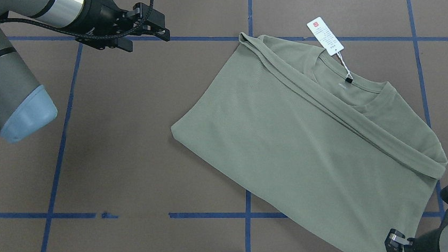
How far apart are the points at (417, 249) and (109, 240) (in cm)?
56.5
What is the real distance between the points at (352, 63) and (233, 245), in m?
0.476
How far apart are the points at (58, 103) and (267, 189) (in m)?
0.501
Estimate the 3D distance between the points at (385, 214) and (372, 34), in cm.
41.3
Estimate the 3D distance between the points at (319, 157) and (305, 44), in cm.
27.0
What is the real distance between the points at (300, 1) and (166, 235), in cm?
61.4
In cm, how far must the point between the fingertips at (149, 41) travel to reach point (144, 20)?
11.5
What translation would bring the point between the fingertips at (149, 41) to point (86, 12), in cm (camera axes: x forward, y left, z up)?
-16.7, 3.9, 2.1
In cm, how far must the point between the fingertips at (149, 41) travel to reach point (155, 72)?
18.8
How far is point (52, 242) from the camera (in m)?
0.735
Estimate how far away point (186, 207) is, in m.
0.761
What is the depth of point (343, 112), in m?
0.828
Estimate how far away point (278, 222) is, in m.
0.753
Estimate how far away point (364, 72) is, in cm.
86.8
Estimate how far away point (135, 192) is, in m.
0.769
